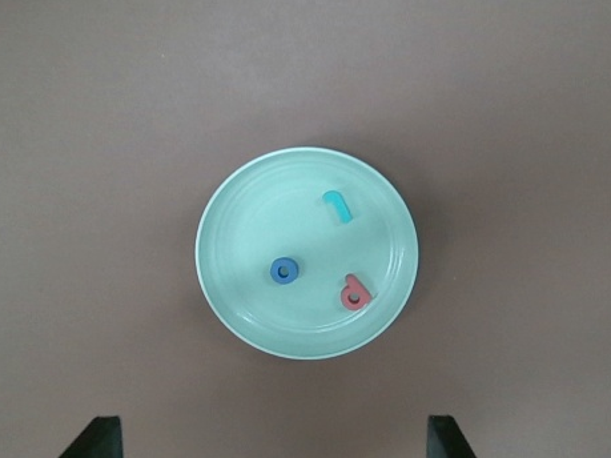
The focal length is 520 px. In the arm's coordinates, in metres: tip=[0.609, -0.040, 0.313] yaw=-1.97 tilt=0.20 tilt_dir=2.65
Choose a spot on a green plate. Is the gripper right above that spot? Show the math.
Green plate: pixel (268, 213)
Spot straight below the gripper: (303, 202)
Offset right in the picture: about -0.033 m
Offset up in the picture: about -0.010 m
Picture right, in the arm's axes = (cos(yaw), sin(yaw)) = (cos(-1.97), sin(-1.97)) = (-0.389, -0.921)
Picture up, in the arm's axes = (-sin(yaw), cos(yaw)) = (0.921, -0.389)
Move = offset right * picture right + offset up * picture up = -0.033 * (-0.389, -0.921) + (-0.010) * (0.921, -0.389) = (0.004, 0.034) m
Goal = tip + move = (0.609, -0.040) + (0.004, 0.034) = (0.613, -0.006) m
Length of the move = sqrt(0.004^2 + 0.034^2) = 0.034 m
Lined up (within 0.02 m)? 0.034 >= 0.02, so no
